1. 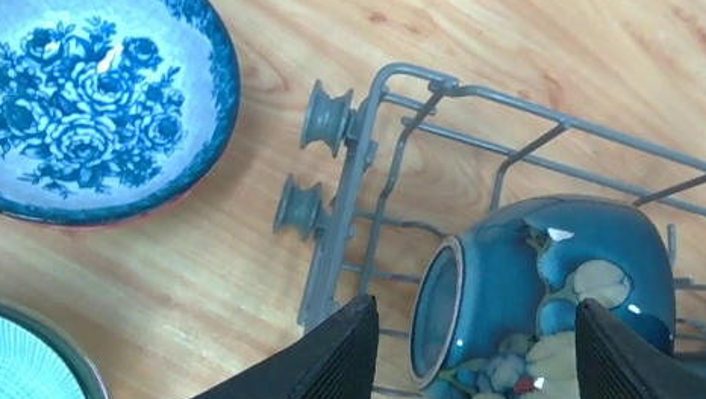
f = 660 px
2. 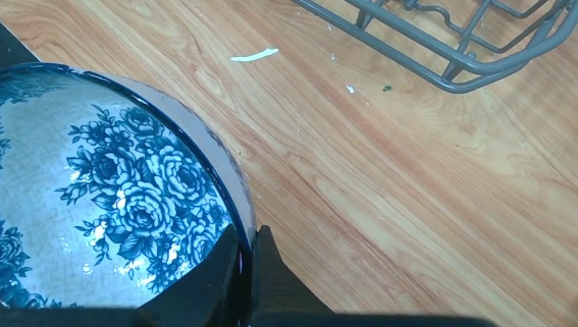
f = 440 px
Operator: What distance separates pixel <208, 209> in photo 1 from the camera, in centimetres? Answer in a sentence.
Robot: Its depth is about 33.8 centimetres.
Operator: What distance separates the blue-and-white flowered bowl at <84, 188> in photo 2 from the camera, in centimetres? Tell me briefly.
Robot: 18.2 centimetres from the camera.
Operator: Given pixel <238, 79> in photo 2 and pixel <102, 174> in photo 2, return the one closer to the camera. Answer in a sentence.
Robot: The nearer one is pixel <102, 174> in photo 2.
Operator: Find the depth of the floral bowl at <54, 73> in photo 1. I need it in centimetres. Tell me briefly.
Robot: 31.0 centimetres from the camera.
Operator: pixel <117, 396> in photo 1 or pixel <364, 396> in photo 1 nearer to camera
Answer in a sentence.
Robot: Pixel <364, 396> in photo 1 is closest.
